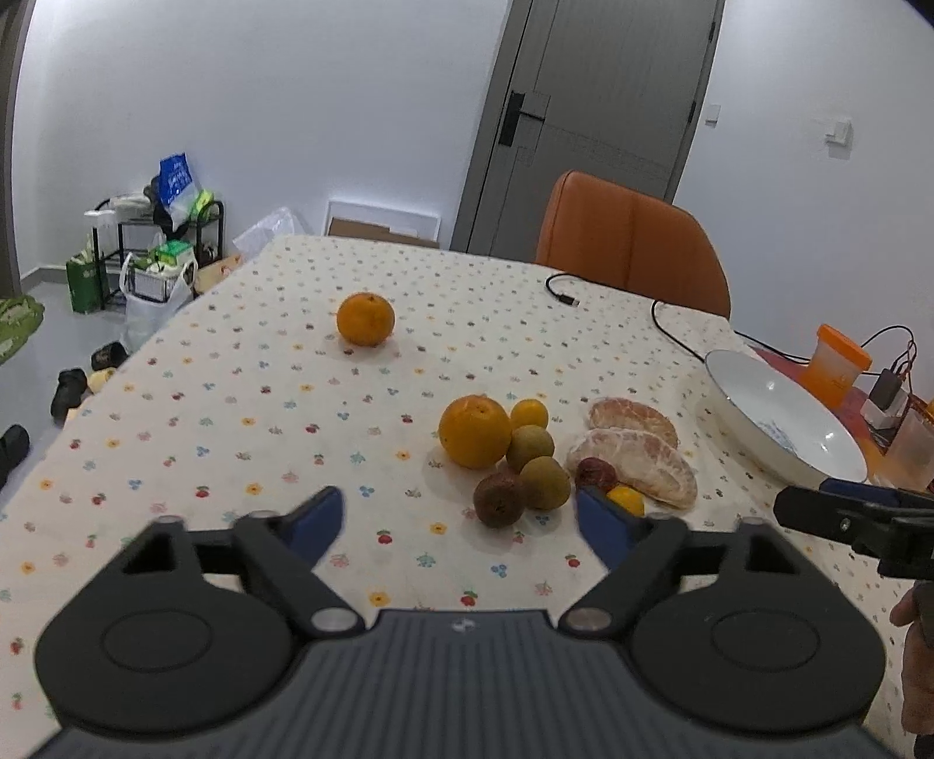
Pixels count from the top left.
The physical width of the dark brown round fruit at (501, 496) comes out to 2.6 centimeters.
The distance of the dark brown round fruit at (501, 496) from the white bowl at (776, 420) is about 35.9 centimeters.
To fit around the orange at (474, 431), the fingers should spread 3.9 centimeters.
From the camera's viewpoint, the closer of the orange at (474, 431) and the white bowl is the orange.
